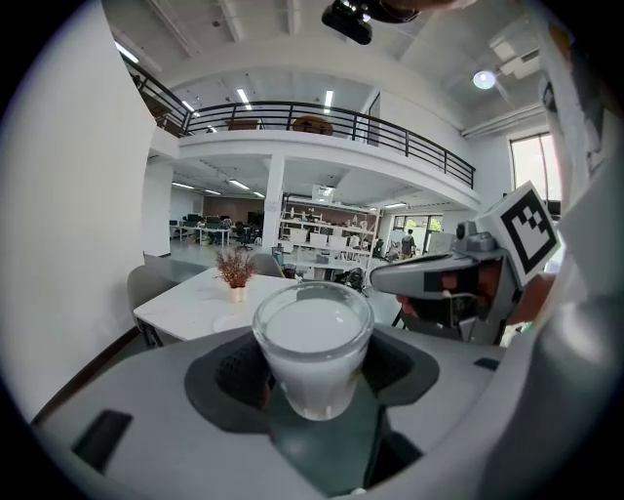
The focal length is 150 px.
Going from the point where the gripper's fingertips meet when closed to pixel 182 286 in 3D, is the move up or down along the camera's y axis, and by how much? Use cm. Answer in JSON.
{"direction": "down", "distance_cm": 15.9}

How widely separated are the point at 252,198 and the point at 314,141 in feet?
13.140

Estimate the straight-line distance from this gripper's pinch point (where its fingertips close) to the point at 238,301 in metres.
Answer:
0.685

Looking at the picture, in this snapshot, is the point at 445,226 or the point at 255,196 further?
the point at 255,196

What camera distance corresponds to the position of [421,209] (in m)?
4.846

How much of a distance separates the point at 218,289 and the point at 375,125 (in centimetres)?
407.4

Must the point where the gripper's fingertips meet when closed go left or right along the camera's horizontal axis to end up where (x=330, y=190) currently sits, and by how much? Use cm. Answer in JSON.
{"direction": "right", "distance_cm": 32.5}

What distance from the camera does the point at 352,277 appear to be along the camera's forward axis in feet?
9.308

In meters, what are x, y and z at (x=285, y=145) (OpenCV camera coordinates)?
(-0.511, -1.917, 2.403)

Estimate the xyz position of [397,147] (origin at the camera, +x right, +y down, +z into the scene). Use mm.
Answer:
(1918, -2286, 2689)

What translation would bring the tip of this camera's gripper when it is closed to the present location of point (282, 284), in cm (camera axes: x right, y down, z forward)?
(-20.8, 18.3, 83.3)

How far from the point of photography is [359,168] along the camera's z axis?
2.609 m

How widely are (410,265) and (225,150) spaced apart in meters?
3.498

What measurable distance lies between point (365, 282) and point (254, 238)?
15.159 feet

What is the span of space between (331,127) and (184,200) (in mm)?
6186

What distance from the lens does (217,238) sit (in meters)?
5.496

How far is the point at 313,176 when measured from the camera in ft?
13.031

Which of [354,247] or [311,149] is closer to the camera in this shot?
[311,149]

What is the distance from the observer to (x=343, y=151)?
8.093ft

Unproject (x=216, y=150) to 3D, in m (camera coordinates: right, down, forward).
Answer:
(-1.942, -1.989, 2.359)

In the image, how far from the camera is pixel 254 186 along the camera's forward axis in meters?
5.048

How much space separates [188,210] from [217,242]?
2000mm

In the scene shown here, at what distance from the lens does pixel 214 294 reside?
672 mm

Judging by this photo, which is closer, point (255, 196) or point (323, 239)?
point (323, 239)

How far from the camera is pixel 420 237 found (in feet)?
16.798

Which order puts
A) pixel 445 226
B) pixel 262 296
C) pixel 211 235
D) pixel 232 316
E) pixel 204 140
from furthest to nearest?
pixel 211 235
pixel 445 226
pixel 204 140
pixel 262 296
pixel 232 316

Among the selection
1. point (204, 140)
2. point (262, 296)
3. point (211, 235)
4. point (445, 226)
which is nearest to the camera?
point (262, 296)
